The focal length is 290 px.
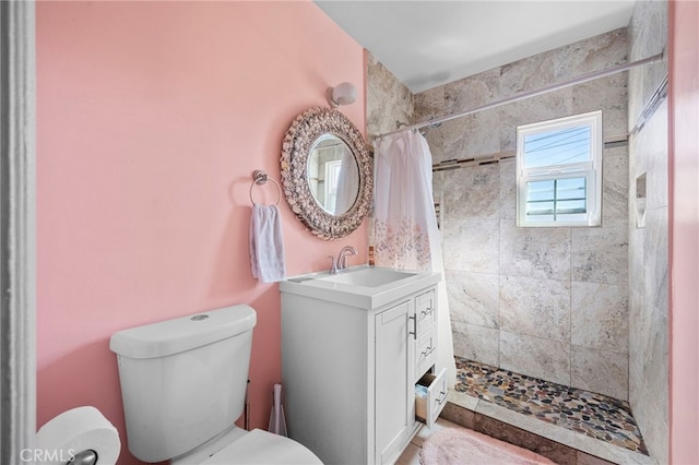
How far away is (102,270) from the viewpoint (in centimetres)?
93

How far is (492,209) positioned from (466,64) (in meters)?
1.17

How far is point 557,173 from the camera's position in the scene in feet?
7.07

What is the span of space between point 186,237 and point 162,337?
0.39 meters

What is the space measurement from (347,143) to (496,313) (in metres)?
1.78

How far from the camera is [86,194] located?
90 cm

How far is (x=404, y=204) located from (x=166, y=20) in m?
1.54

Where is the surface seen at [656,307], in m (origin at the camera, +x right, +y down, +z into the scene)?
(1.38, 0.34, 1.29)

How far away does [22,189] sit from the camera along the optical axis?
284 millimetres

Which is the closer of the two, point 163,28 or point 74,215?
point 74,215

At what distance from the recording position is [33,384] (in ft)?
0.96

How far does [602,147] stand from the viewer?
1961 millimetres

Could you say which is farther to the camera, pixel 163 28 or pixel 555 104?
pixel 555 104

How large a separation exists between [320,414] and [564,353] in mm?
1836

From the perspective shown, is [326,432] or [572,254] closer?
[326,432]

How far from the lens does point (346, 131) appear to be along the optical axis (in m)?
1.87

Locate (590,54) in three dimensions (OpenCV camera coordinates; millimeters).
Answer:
(1677, -1244, 1999)

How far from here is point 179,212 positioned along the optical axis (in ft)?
3.67

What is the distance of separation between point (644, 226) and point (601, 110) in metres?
0.95

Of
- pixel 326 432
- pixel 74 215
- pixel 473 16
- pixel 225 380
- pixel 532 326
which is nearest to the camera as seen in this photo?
pixel 74 215

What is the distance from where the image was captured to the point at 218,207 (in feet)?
4.07

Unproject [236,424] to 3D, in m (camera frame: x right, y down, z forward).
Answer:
(-0.51, 0.87, 1.30)

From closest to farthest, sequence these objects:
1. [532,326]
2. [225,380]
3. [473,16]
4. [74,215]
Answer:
[74,215] → [225,380] → [473,16] → [532,326]
